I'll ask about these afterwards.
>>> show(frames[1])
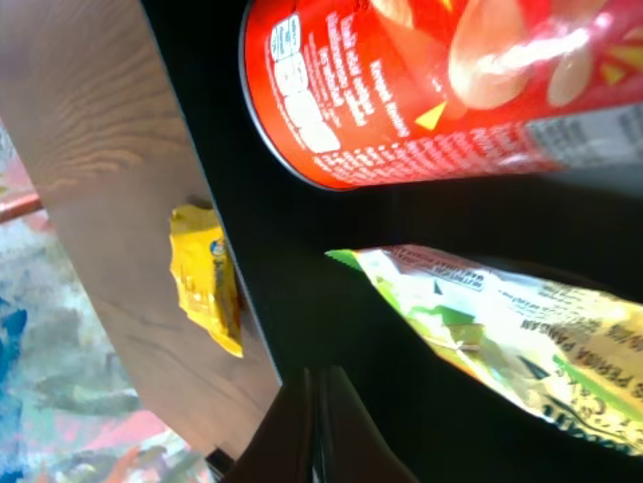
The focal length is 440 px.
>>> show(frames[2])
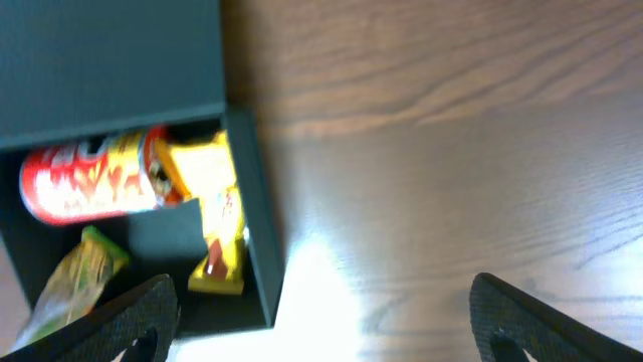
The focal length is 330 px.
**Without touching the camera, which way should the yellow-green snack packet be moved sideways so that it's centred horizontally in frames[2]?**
right

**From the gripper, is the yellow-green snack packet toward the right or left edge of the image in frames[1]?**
right

